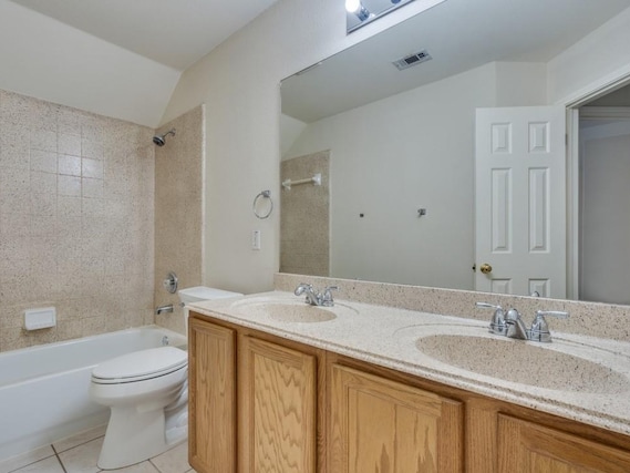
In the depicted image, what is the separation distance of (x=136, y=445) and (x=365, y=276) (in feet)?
4.78

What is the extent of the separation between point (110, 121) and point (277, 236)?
6.07 ft

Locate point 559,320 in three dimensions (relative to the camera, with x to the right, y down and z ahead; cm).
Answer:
(72, 25, 97)

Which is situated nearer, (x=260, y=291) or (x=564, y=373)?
(x=564, y=373)

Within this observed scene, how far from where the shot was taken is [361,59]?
1.47 metres

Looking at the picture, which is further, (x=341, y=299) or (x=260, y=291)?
(x=260, y=291)

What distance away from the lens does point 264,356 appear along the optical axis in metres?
1.06

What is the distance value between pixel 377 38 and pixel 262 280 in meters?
1.34

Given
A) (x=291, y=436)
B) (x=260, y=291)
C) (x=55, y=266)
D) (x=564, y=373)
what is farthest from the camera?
(x=55, y=266)

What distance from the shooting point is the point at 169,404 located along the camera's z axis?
1755 mm

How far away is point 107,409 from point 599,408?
7.95 ft

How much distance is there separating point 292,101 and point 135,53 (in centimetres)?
135

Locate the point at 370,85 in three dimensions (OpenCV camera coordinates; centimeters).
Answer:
(25, -70, 148)

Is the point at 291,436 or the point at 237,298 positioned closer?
the point at 291,436

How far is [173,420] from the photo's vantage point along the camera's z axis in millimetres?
1808

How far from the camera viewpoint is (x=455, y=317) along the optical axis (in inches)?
45.3

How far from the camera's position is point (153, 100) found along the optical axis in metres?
2.51

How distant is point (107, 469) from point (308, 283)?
1343 millimetres

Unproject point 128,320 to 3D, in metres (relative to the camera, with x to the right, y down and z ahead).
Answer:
(-1.55, 0.70, 2.55)

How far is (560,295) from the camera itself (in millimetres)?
1015

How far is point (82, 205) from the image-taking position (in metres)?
2.32

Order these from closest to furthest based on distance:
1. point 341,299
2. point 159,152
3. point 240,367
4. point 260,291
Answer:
1. point 240,367
2. point 341,299
3. point 260,291
4. point 159,152

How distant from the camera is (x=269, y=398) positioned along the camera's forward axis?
1.04 metres
